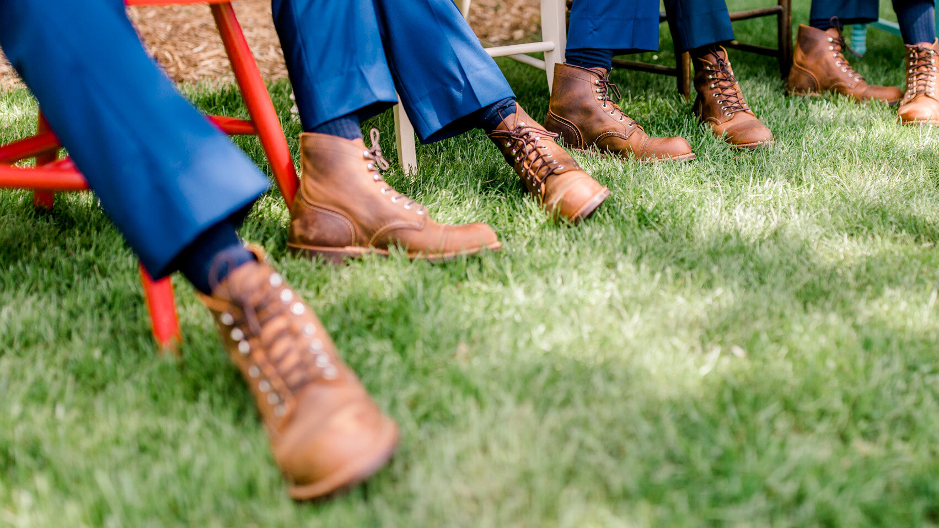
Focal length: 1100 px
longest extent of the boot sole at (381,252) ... 0.32 m
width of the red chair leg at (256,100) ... 0.03 m
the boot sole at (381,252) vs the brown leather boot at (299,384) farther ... the boot sole
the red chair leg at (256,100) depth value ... 1.67 m
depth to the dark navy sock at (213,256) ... 1.33 m
